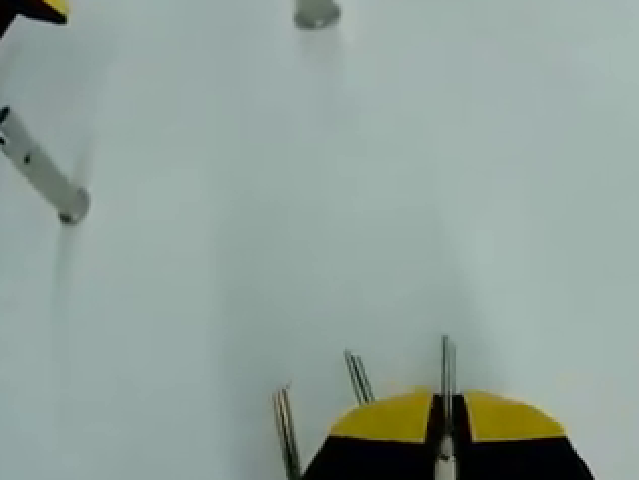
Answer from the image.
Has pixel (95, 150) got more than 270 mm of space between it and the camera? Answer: No.
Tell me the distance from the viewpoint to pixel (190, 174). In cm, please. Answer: It's roughly 17.6 cm from the lens.
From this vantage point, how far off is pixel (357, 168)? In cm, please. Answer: Depth: 16.3 cm.
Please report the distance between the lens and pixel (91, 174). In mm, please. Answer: Its depth is about 188 mm.
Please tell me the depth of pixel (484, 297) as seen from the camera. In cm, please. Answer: Roughly 13.2 cm from the viewpoint.
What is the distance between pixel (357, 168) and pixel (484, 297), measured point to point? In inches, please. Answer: Estimated: 2.7 in.
